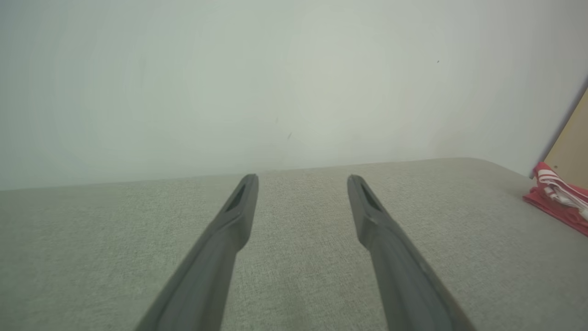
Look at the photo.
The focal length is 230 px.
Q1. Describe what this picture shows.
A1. Two dark gripper fingers reach over a mostly empty grey surface in front of a pale wall, with something red and white at the right edge.

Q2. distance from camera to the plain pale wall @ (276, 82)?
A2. 17.9 inches

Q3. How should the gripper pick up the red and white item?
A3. Pinch a raised fold gently and lift it slowly, since it looks like soft cloth.

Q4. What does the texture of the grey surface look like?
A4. It has a fine, speckled texture.

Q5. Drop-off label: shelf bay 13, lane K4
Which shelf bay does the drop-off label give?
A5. Bay 13

